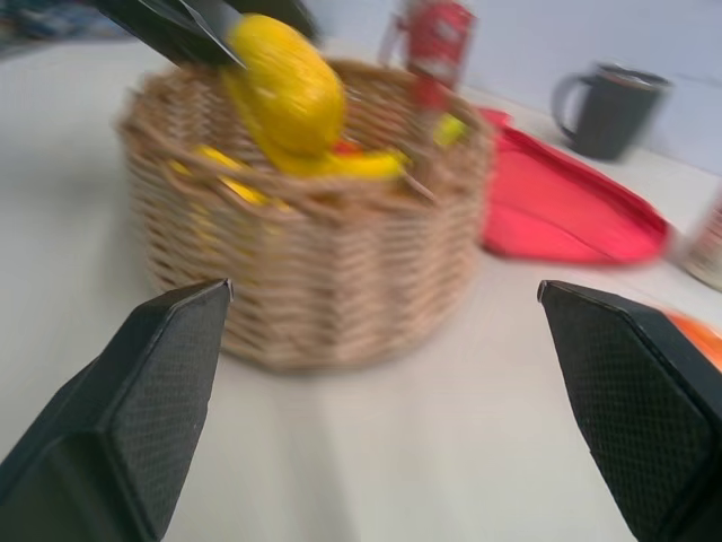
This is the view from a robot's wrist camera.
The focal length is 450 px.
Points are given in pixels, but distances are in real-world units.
1. For the log: distance between the point at [443, 106] and the point at [159, 244]? Roughly is fine.
16 cm
2. Depth of the point at [328, 350] from the viewer? Roughly is fine.
21 cm
3. Estimate how far from the lens the point at [674, 338] is. Roughly is fine.
7 cm
4. Depth to the point at [569, 263], please. Roughly is fine.
33 cm
5. Which one is closer up, the point at [443, 106] or the point at [570, 388]?
the point at [570, 388]
6. Can you estimate how far the point at [569, 263] is from the point at [570, 388]? Roughly is fine.
27 cm
7. What is the distance between the camera and the point at [159, 244]? Roughly is fine.
20 cm
8. Distance, the point at [284, 112] to the point at [328, 350]? Roughly is fine.
12 cm
